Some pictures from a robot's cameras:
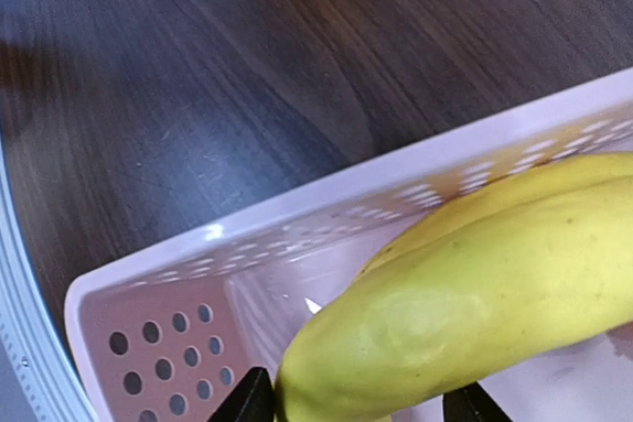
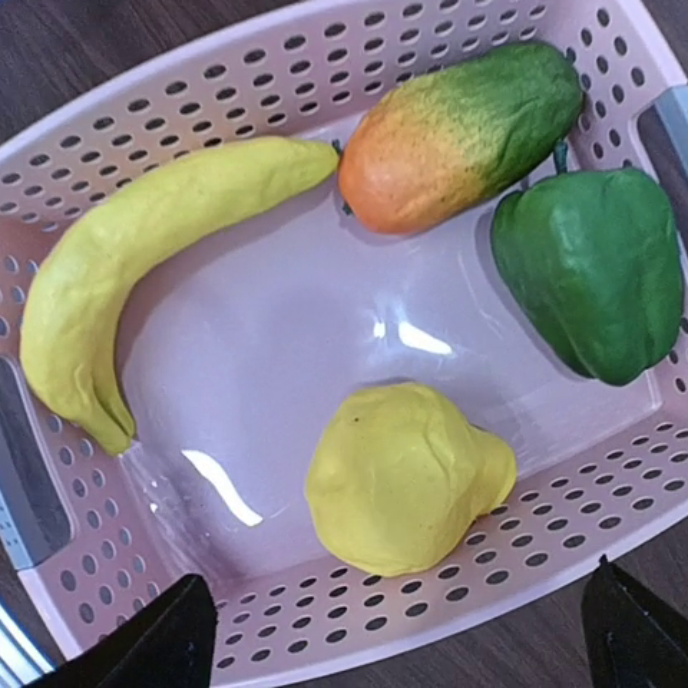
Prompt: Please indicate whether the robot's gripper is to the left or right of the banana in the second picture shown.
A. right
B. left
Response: A

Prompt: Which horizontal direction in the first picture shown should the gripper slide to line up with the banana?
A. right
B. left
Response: A

